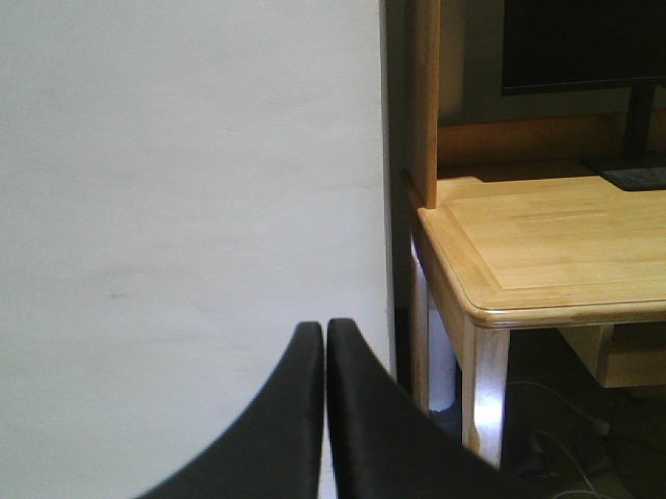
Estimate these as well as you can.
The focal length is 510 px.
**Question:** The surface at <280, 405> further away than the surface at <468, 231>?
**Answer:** no

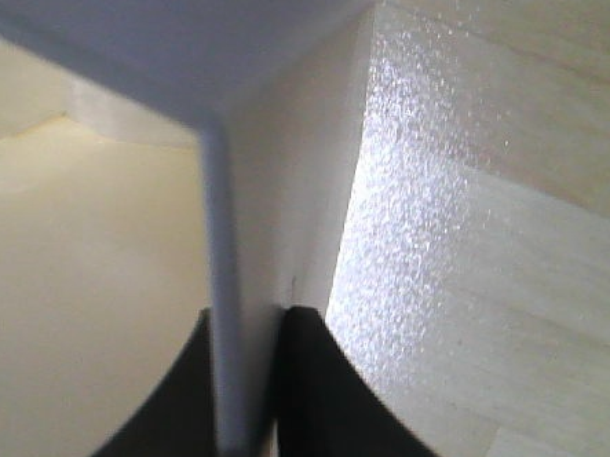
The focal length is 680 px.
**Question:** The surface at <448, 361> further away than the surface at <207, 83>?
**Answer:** yes

